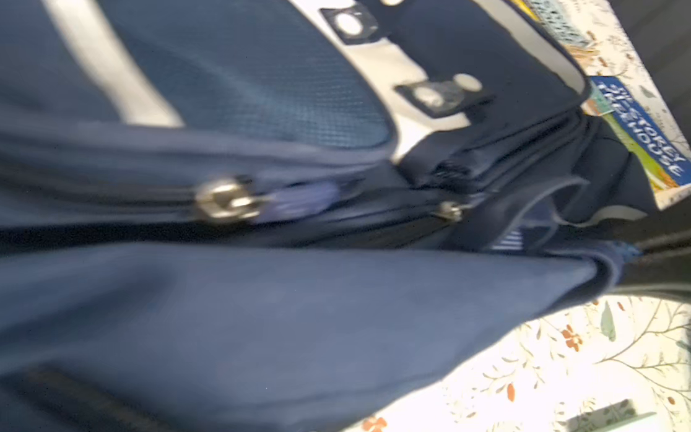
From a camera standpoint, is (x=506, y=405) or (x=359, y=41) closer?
(x=359, y=41)

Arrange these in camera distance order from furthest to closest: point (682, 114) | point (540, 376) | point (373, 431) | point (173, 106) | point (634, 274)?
point (682, 114), point (540, 376), point (373, 431), point (634, 274), point (173, 106)

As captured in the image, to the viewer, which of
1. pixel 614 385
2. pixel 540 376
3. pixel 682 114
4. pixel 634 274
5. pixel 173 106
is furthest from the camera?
pixel 682 114

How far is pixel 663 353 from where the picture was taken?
14.32 inches

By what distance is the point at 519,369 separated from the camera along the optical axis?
0.906 ft

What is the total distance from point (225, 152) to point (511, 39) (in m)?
0.217

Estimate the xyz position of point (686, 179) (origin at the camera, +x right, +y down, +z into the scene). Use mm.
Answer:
(313, -30, 431)

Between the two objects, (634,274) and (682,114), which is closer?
(634,274)

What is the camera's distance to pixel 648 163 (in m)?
0.419

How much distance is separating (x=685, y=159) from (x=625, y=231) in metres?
0.400

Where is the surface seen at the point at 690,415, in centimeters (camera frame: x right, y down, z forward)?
(26.1, 14.4, 34.7)

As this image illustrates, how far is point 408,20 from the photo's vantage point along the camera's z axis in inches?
9.98

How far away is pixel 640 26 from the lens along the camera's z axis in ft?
2.240

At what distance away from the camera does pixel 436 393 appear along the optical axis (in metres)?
0.236

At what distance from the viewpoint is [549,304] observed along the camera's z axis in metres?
0.124

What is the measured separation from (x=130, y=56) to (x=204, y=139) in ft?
0.086

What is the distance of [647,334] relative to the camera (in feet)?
1.190

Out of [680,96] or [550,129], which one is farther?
[680,96]

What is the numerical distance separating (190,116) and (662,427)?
39.0 cm

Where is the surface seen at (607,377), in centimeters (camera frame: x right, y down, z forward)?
(18.3, 10.9, 31.6)

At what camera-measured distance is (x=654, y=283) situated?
0.443 feet

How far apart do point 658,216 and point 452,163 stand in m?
0.065

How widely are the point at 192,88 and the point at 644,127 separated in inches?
19.54
